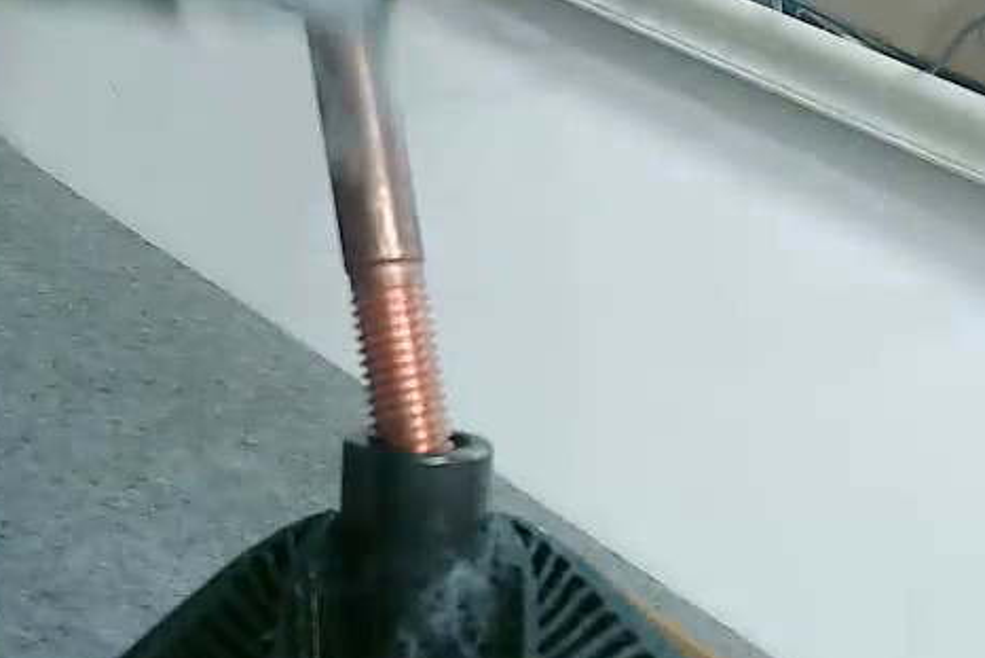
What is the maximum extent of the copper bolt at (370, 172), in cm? 5.2 cm
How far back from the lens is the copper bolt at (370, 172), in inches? 4.5 in
